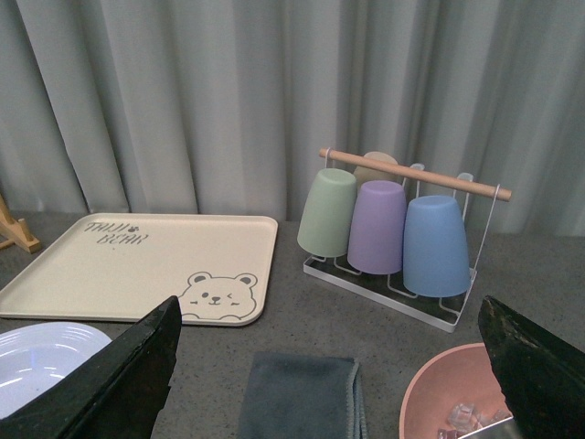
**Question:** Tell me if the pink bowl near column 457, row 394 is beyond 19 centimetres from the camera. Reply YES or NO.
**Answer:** YES.

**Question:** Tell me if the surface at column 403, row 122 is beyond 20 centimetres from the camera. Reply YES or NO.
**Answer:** YES.

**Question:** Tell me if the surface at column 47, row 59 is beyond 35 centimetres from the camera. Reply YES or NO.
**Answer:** YES.

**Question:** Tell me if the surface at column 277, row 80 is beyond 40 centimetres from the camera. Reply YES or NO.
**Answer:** YES.

